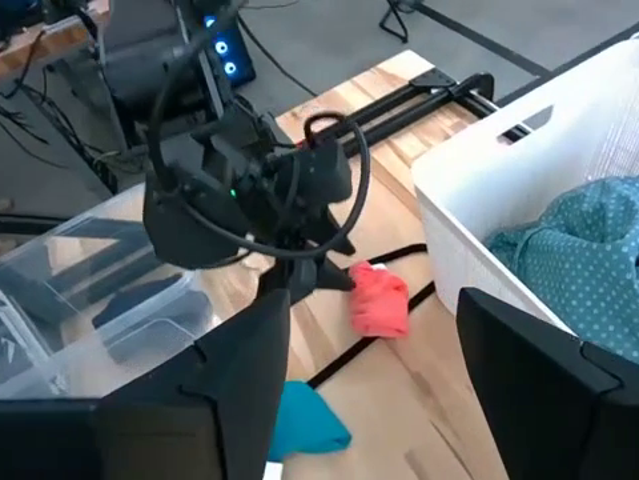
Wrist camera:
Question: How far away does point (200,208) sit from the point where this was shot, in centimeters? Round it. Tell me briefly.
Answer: The estimated depth of point (200,208) from the camera is 28 cm.

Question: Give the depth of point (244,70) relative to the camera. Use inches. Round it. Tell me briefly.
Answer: Point (244,70) is at a depth of 89 in.

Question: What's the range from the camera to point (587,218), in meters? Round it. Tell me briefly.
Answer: The camera is separated from point (587,218) by 0.37 m.

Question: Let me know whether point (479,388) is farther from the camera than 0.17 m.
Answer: no

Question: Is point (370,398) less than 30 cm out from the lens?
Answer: no

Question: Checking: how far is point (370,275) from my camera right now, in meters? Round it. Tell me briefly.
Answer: Looking through the camera, point (370,275) is about 0.54 m away.

